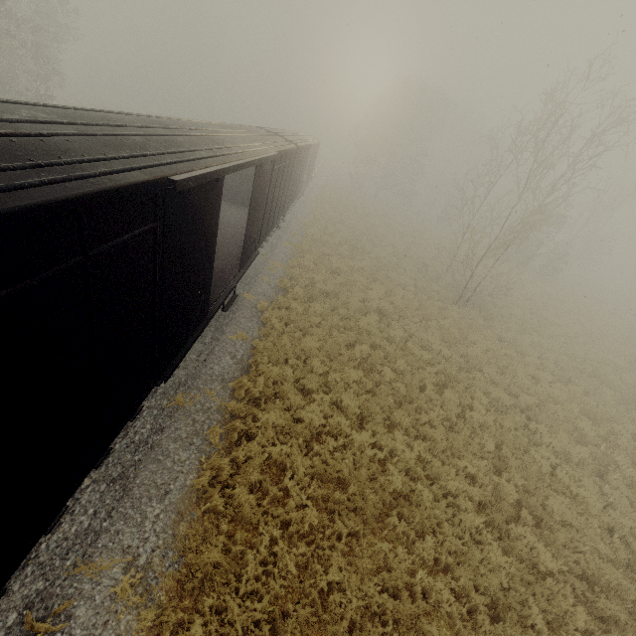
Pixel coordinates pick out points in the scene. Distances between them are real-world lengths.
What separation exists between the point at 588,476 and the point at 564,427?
71.8 inches

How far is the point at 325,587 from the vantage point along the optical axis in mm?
5078

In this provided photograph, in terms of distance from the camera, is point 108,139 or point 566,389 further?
point 566,389

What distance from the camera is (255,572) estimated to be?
17.1 ft

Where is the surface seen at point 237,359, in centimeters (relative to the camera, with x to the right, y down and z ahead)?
(-228, 116, 895)

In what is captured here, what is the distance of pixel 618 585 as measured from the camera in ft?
21.5

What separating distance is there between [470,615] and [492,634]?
59cm

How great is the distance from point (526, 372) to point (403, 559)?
10584 millimetres

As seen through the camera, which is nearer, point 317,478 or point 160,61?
point 317,478

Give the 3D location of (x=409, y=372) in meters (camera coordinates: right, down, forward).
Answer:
(3.13, 1.85, 10.84)

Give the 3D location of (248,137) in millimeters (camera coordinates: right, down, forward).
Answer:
(-2214, -5783, 10195)

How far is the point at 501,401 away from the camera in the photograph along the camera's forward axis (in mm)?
10992

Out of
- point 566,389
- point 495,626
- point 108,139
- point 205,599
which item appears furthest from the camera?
point 566,389

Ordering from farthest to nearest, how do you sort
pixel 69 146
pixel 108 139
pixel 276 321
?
pixel 276 321 > pixel 108 139 > pixel 69 146

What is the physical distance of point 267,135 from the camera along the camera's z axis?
43.1 ft

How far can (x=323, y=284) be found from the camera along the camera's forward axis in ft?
47.7

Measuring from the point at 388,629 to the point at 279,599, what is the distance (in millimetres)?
1759

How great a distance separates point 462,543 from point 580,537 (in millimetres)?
3536

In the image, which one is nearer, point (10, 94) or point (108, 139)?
point (108, 139)

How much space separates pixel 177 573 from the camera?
16.2 feet
